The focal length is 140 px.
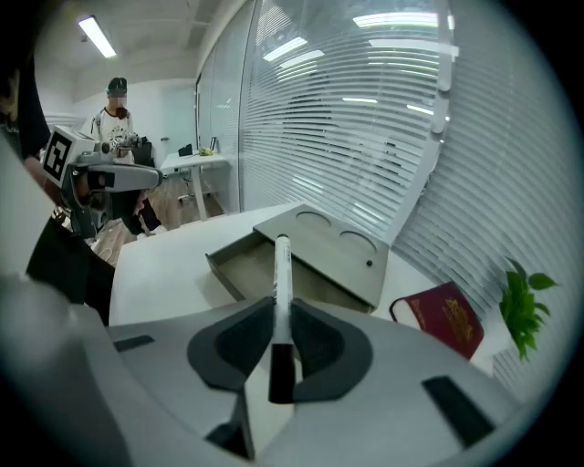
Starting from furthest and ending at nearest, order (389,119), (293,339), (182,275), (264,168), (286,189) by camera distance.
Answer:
(264,168)
(286,189)
(389,119)
(182,275)
(293,339)

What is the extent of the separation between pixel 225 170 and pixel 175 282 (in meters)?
1.18

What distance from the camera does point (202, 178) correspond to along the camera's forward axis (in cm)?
191.1

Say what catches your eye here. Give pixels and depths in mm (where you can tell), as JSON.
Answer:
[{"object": "drawer", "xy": [239, 266], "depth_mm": 229}, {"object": "person", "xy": [115, 111]}, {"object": "marker", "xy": [278, 274], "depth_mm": 122}]

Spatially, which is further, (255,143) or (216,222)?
(255,143)

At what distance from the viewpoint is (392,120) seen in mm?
240

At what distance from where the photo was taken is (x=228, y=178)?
3.608 ft

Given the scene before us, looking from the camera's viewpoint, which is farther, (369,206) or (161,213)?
(161,213)

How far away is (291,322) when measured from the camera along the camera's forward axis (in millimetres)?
101

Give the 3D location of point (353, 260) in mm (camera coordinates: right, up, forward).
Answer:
(110, -49, 218)

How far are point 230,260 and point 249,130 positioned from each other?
867 millimetres

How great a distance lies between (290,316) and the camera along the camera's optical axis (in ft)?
0.34

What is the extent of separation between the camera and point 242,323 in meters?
0.07

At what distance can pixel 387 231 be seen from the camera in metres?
0.33

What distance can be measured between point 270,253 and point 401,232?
0.35 metres

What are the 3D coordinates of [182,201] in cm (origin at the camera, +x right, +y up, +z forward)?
(-136.5, 39.6, 150.7)

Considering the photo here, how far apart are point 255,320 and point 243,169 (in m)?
1.04

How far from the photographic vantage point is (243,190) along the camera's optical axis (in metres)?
1.01
